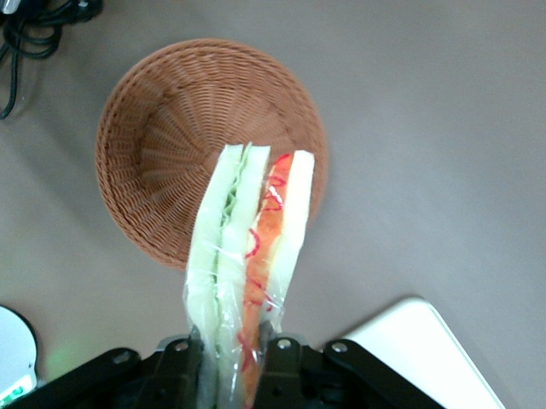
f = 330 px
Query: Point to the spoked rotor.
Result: not in the image
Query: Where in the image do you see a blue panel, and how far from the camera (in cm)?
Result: blue panel not found
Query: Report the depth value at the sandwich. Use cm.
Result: 15.4 cm
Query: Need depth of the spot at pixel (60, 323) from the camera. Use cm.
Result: 52.3 cm
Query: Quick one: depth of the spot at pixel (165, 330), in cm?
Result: 51.2 cm
